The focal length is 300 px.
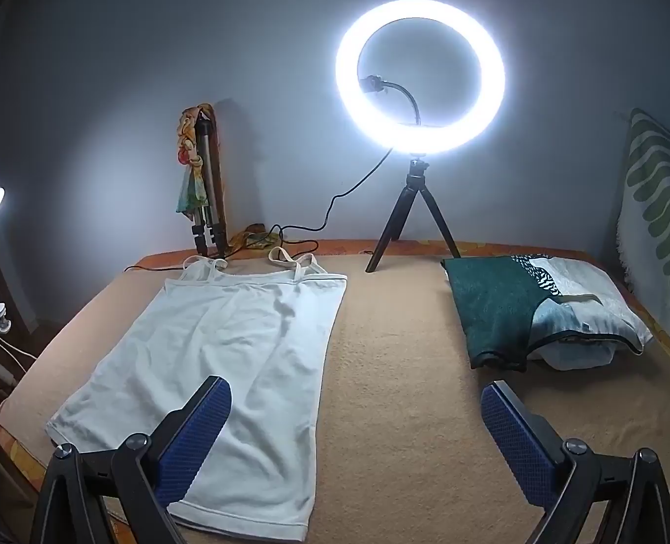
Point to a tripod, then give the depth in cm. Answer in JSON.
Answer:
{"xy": [404, 206], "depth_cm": 49.4}

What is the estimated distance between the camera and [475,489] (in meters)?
0.17

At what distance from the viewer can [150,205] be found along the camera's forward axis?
647mm

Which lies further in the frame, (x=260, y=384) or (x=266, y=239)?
(x=266, y=239)

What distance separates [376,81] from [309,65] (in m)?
0.14

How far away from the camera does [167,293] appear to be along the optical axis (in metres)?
0.49

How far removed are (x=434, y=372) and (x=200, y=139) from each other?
1.829 ft

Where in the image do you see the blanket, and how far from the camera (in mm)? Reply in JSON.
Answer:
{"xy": [400, 391], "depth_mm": 272}

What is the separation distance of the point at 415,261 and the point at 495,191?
22.7 cm

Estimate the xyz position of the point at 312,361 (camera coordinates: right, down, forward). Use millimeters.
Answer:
(-24, 94, 308)

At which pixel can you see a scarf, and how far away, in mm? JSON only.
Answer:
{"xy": [192, 192], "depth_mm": 551}

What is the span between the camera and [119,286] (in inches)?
21.93

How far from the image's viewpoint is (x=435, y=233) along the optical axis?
0.59 meters

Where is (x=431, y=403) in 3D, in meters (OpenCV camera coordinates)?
(0.089, 0.122, 0.253)

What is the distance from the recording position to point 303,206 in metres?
0.61

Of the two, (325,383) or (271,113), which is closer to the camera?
(325,383)

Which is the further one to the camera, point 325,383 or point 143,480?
point 325,383

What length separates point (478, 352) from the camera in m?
0.26

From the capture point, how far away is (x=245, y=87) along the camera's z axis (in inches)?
19.49

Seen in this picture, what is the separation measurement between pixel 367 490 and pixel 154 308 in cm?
42.9
